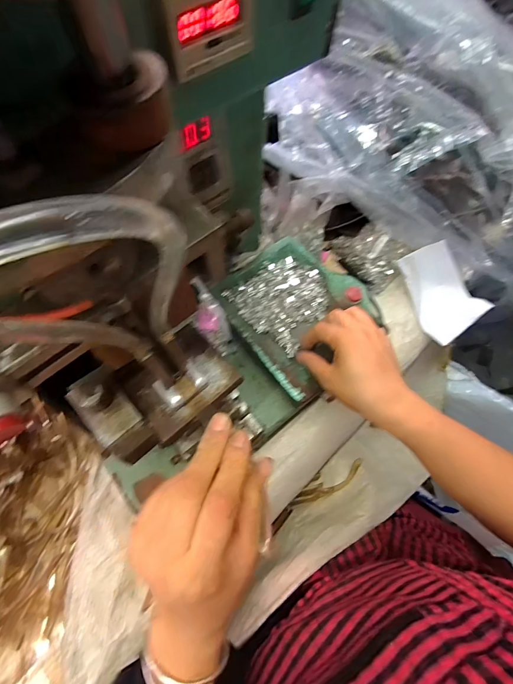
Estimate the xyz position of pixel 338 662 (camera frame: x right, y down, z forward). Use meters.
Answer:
(0.056, 0.221, 0.231)

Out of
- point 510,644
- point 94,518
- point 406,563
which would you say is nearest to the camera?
point 510,644

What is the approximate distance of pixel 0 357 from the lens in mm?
169

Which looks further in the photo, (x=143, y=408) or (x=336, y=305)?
(x=336, y=305)

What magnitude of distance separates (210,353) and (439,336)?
0.396 m

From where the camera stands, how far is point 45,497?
0.414 metres

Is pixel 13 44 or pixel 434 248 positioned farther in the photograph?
pixel 434 248

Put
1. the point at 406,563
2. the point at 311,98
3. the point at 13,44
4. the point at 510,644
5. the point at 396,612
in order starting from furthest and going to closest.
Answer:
the point at 311,98, the point at 406,563, the point at 396,612, the point at 510,644, the point at 13,44

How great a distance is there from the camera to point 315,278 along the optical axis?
45.8cm

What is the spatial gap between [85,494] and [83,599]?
0.349 ft

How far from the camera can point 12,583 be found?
0.361 m

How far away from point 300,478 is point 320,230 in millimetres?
383

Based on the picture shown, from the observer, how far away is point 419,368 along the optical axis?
0.703 meters

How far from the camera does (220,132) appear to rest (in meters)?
0.266

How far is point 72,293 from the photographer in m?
0.145

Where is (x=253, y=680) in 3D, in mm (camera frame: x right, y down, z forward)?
(-3, 281, 277)

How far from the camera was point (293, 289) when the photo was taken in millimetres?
453

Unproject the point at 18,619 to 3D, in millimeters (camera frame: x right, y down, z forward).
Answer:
(-251, 293, 352)

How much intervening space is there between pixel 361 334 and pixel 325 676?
27.4 centimetres

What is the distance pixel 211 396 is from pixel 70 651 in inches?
12.05

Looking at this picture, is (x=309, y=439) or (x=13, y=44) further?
(x=309, y=439)

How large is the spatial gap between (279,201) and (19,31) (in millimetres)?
491

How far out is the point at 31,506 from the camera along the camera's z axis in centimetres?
40.3
